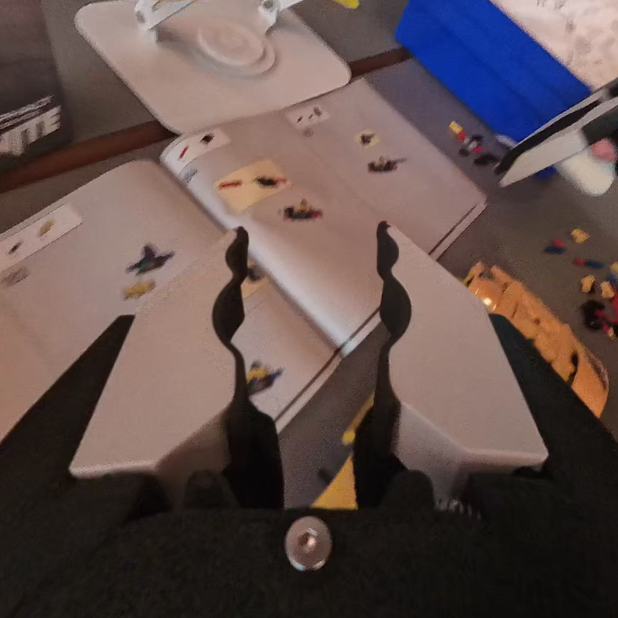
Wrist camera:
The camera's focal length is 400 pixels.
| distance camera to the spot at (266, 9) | 38.6 cm |
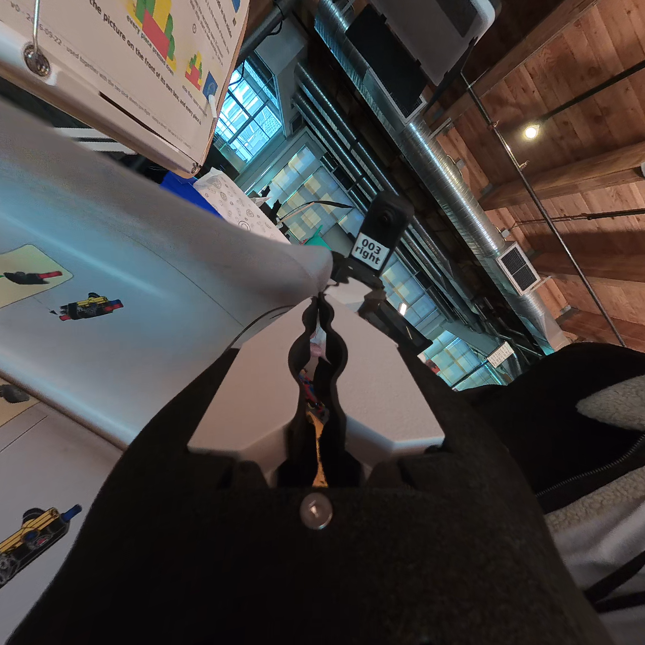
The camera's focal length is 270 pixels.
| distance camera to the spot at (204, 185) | 51.9 cm |
